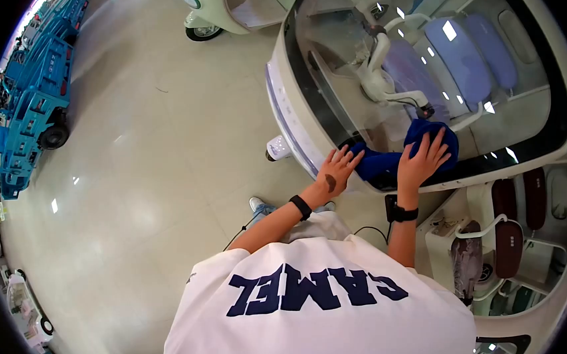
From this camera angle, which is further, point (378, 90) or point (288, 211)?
point (378, 90)

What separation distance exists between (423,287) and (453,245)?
129.0cm

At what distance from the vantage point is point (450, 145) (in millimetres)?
320

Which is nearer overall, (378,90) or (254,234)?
(254,234)

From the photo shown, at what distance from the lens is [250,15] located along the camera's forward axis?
4.141 feet

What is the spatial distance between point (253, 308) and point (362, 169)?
459 millimetres

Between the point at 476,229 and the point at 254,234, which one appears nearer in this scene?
the point at 254,234

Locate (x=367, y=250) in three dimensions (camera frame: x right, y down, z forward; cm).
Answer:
(16.7, 14.7, 36.3)

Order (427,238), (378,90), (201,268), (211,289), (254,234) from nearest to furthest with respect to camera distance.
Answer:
(211,289) < (201,268) < (254,234) < (378,90) < (427,238)

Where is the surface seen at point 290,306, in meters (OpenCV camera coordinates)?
(0.008, 0.153, 0.207)

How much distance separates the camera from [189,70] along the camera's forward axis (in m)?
1.511

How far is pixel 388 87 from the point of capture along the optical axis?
68.4 centimetres

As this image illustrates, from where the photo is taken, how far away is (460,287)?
0.956 m

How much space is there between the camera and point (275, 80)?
0.759 m

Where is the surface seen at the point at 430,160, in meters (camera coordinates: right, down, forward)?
(0.315, -0.037, 0.354)

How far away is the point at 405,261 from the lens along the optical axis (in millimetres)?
410

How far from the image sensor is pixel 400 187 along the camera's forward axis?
41.5 cm

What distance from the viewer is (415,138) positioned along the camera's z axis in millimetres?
369

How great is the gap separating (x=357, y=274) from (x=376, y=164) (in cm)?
32.8

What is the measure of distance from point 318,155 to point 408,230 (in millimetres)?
438

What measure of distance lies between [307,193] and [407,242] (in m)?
0.278

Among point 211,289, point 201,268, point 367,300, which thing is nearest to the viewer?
point 367,300

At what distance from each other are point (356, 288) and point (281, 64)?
2.383ft
